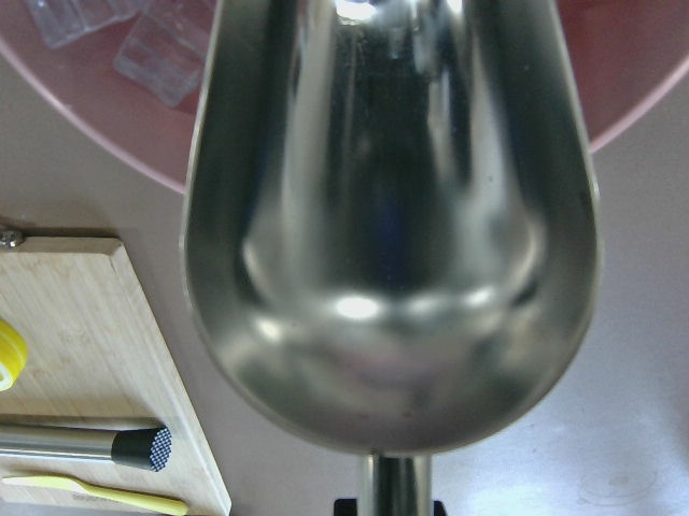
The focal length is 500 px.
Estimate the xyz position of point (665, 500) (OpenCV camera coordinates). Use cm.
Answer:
(27.5, 21.0, 42.5)

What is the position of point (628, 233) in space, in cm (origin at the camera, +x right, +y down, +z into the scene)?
(15.0, -1.2, 26.4)

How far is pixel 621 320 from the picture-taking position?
303 millimetres

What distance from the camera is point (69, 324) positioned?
323 mm

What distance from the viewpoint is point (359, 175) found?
5.47 inches

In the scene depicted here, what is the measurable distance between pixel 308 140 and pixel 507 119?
0.055 metres

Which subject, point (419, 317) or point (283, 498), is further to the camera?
point (283, 498)

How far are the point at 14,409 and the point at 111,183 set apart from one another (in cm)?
24.2

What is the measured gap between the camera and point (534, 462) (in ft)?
1.337

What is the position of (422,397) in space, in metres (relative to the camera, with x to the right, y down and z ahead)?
(0.020, 0.036, 0.127)

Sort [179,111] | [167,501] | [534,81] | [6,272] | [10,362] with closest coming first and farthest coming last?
1. [534,81]
2. [179,111]
3. [6,272]
4. [10,362]
5. [167,501]

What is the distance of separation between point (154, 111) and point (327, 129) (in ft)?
0.191

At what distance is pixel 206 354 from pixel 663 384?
0.316m

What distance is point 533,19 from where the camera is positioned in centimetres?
13.1

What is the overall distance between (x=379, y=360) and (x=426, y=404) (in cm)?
1.6

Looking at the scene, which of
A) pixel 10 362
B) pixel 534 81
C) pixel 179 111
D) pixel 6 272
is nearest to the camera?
pixel 534 81

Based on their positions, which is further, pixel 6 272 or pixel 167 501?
pixel 167 501

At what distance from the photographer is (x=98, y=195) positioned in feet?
0.916

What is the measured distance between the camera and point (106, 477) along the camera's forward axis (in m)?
0.451

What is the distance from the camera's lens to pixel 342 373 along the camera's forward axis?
5.14 inches

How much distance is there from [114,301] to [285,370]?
0.215m

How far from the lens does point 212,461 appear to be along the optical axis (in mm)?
442

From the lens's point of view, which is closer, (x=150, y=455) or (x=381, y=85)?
(x=381, y=85)
